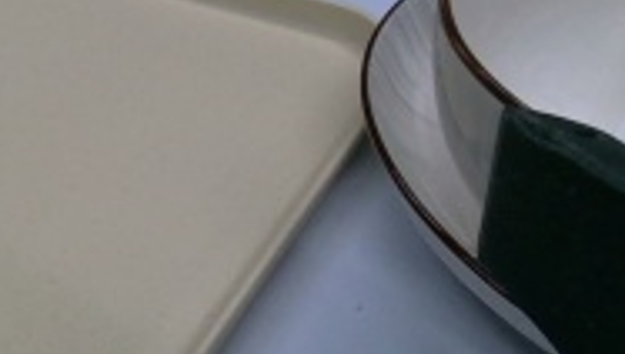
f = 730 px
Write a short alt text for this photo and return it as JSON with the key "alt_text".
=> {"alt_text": "Close-up of a cream tray beside white dishes with dark brown rims, partly covered by a dark green object"}
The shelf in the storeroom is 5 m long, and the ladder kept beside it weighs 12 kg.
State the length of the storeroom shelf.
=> The storeroom shelf is 5 m long.
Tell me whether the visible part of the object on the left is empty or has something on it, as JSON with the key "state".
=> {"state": "empty"}
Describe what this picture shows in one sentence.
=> A cream tray with a raised edge lies on a pale bluish surface next to white, brown-rimmed dishes, with a dark green object in front of them at the right.
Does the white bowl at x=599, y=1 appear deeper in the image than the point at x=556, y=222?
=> yes
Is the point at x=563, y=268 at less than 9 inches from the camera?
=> yes
